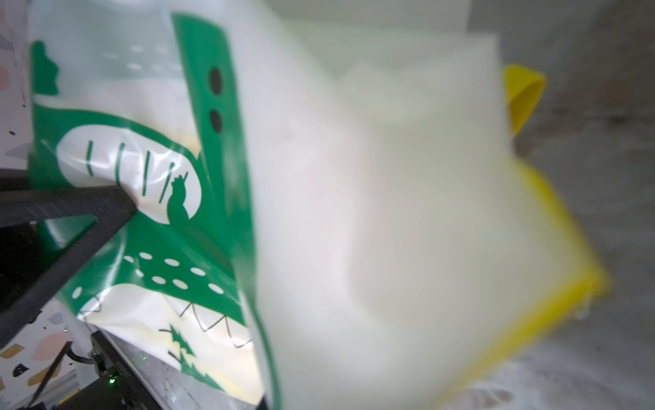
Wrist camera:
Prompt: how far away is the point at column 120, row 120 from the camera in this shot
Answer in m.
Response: I'd say 0.108 m.

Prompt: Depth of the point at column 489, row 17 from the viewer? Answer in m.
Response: About 0.072 m from the camera.

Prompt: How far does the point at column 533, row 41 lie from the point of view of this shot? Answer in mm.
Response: Maybe 69 mm.

